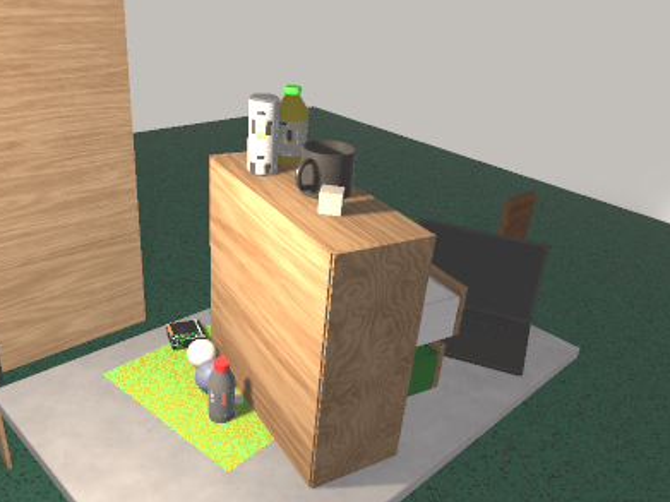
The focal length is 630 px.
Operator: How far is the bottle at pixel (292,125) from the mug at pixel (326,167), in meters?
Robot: ~0.18 m
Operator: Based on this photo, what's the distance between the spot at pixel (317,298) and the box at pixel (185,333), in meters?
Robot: ~0.58 m
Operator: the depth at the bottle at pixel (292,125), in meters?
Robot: ~1.15 m
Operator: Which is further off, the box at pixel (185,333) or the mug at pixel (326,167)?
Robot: the box
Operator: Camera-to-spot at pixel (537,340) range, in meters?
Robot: ~1.54 m
